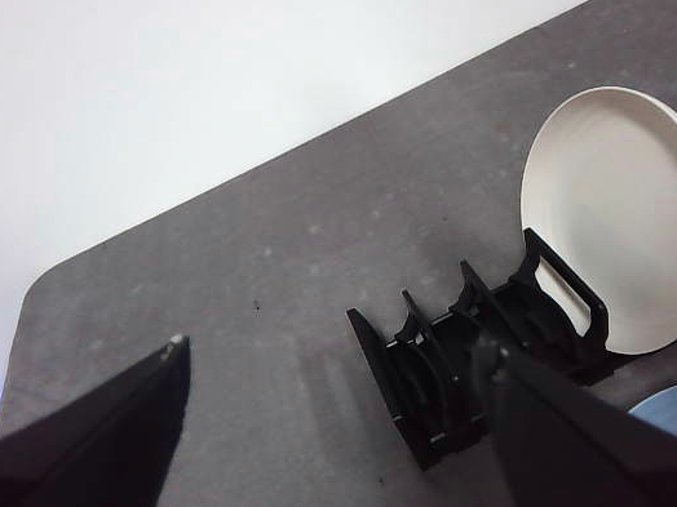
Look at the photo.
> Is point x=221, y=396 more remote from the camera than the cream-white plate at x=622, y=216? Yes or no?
yes
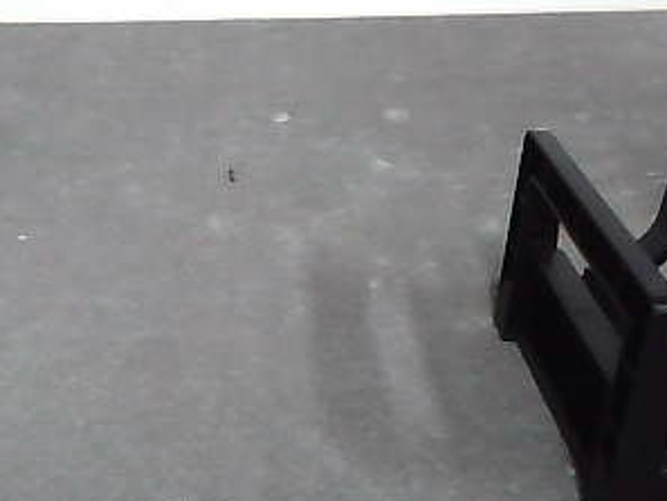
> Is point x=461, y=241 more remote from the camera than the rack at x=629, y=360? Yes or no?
yes
